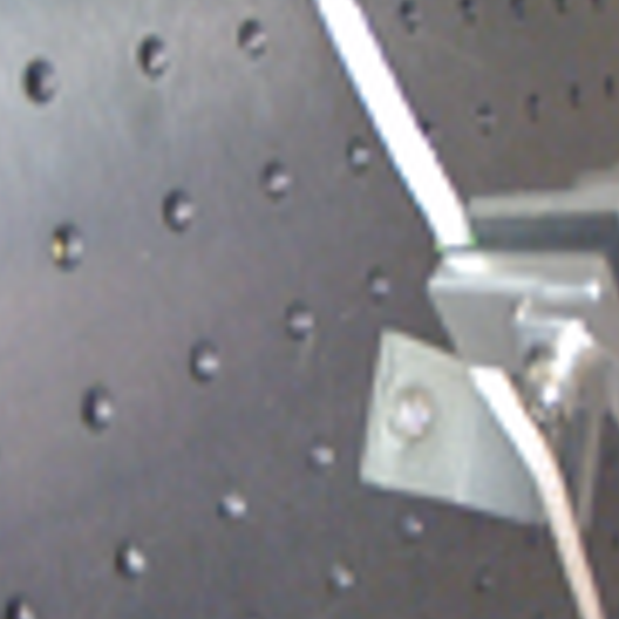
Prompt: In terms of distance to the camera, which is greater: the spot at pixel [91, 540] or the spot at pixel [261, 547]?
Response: The spot at pixel [261, 547]

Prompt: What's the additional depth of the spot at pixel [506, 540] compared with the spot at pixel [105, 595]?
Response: Around 73 millimetres

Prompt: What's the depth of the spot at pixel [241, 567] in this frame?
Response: Around 157 millimetres

